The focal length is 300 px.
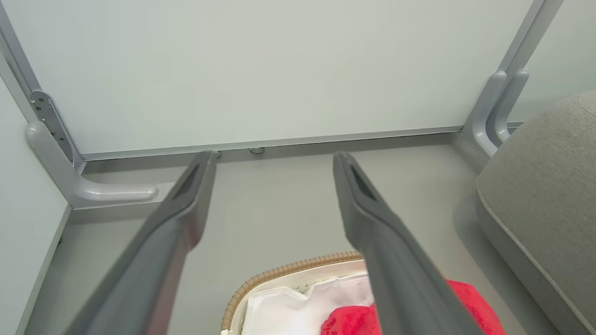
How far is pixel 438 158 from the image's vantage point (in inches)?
32.00

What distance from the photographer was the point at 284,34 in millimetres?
511

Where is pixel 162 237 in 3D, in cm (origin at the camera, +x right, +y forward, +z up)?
(-3.3, 7.1, -1.7)

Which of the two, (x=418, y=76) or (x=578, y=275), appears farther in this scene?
(x=418, y=76)

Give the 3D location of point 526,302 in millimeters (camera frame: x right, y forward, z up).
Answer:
(400, 560, -237)

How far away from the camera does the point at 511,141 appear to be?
0.53 meters

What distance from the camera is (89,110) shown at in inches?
20.15

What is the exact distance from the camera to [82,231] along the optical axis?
1.792 feet

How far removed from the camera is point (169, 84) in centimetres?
51.9

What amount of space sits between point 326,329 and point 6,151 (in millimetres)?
493

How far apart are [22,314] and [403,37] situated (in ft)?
2.51

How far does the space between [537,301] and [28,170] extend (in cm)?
81.6

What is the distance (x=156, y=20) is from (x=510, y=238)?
0.68m

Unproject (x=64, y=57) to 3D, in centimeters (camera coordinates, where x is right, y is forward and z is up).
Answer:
(-38.8, 43.5, 18.4)

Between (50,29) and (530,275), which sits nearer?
(50,29)

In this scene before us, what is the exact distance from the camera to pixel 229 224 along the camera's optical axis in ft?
1.97

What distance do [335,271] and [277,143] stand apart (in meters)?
0.34

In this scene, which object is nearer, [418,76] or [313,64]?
[313,64]

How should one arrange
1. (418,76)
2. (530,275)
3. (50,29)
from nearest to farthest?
(50,29), (530,275), (418,76)

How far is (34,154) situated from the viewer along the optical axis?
39.7cm

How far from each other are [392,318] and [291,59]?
53.8 cm

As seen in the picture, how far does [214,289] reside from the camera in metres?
0.51

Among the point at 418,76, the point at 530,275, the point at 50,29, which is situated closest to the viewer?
the point at 50,29
